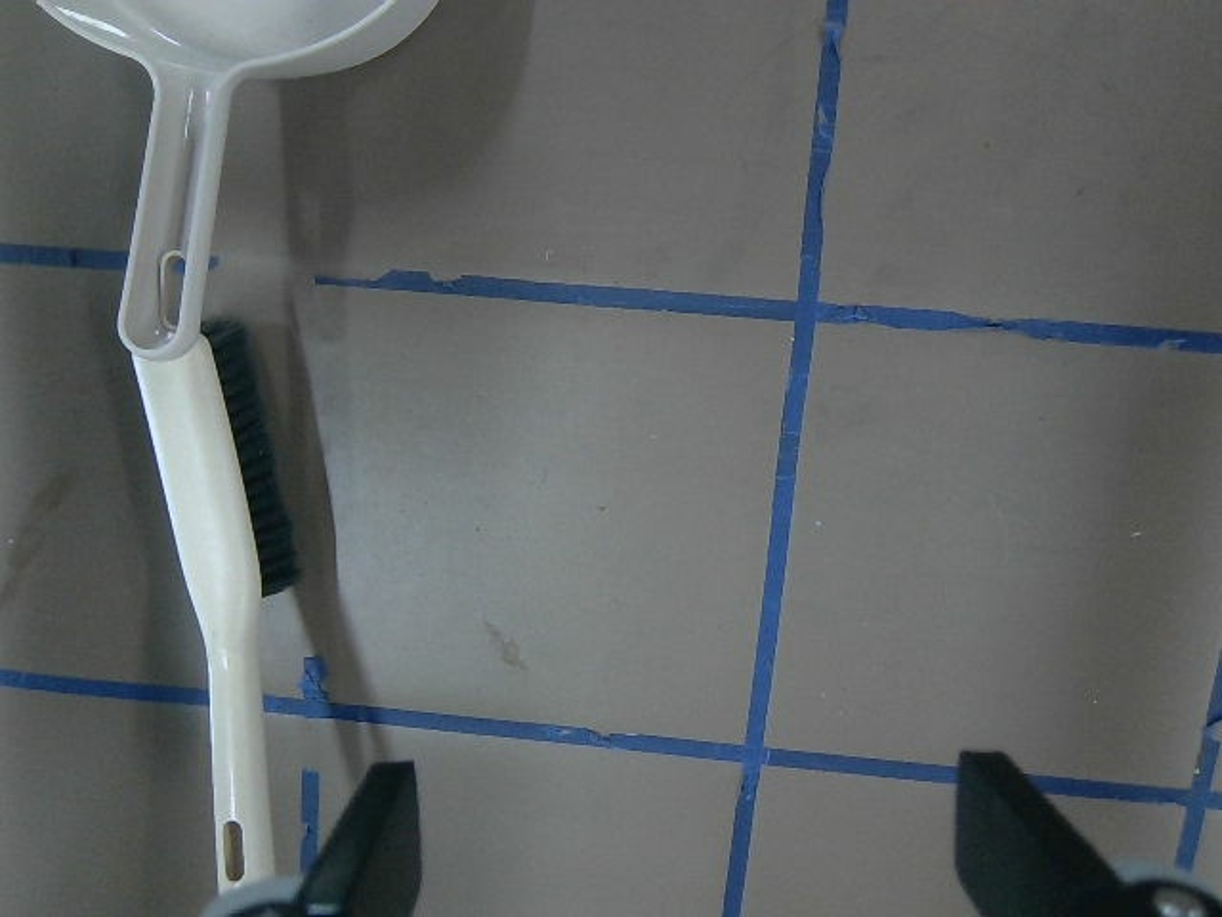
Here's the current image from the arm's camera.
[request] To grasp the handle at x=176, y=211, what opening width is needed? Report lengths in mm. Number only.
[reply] 32
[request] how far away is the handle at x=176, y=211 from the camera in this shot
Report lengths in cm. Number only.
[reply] 38.2
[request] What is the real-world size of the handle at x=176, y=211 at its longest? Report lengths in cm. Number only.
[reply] 12.6
